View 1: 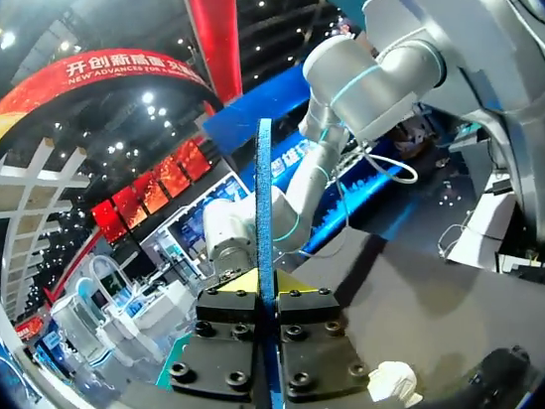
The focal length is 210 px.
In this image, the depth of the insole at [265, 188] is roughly 0.10 metres.
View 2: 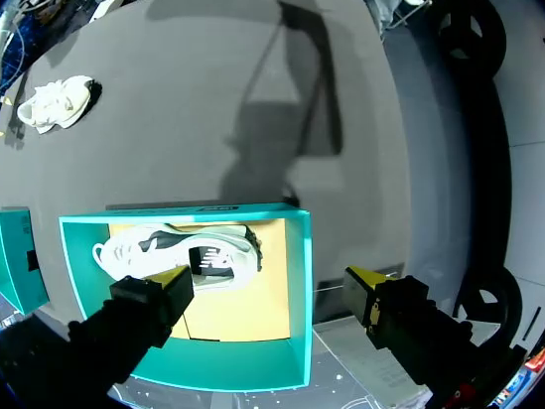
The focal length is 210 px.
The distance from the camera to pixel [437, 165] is 1.16 metres.
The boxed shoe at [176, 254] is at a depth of 0.26 metres.
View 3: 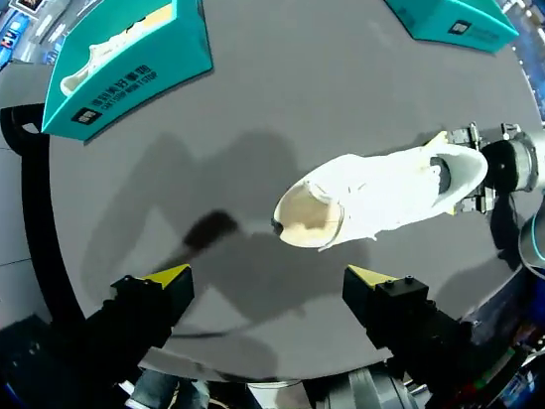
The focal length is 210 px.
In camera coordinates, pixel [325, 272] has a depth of 0.30 metres.
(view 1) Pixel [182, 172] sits 5.36 metres from the camera.
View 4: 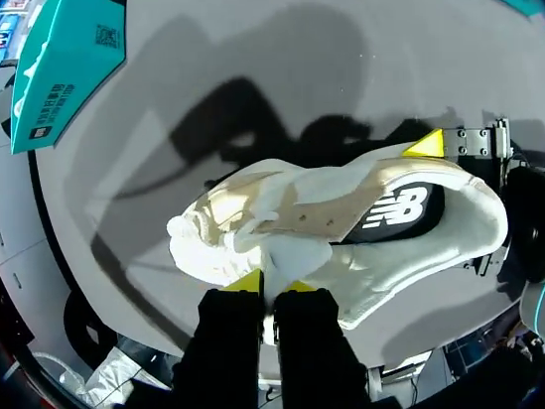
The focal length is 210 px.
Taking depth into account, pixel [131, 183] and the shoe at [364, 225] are 0.29 metres apart.
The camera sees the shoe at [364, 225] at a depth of 0.16 metres.
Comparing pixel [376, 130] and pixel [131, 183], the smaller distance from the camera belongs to pixel [376, 130].
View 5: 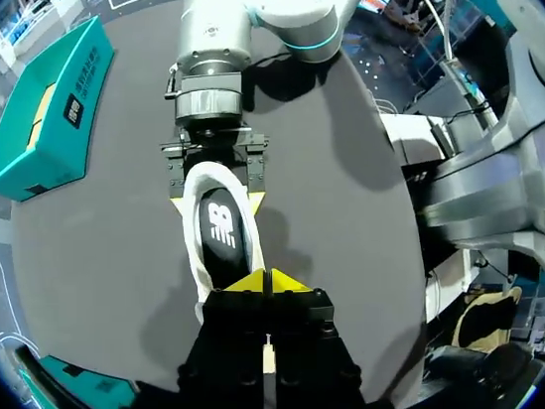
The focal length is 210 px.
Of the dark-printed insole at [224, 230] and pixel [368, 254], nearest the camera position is the dark-printed insole at [224, 230].
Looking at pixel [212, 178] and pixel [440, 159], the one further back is pixel [440, 159].
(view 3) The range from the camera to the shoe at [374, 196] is 0.20 metres.
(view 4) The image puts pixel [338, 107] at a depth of 0.17 metres.
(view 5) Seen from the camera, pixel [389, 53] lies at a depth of 1.61 metres.
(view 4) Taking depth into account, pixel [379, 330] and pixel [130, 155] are 0.44 metres apart.
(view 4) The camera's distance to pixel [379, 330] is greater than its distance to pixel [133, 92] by 0.04 metres.
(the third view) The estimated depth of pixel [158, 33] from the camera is 0.17 metres.
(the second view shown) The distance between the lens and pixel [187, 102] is 0.34 metres.
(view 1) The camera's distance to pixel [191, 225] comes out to 5.43 metres.
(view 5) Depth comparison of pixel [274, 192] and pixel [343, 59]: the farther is pixel [343, 59].
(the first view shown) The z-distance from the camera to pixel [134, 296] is 4.04 metres.
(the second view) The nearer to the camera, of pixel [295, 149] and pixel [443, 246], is pixel [295, 149].
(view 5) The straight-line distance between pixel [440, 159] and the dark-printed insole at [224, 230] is 0.91 metres.
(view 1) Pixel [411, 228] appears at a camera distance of 1.70 metres.
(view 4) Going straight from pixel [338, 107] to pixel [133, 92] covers 0.26 metres.
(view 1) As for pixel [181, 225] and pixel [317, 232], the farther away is pixel [181, 225].
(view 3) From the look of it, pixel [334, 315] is 0.30 metres from the camera.
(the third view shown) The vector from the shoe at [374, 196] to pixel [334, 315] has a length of 0.22 metres.
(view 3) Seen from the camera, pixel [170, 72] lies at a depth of 0.26 metres.
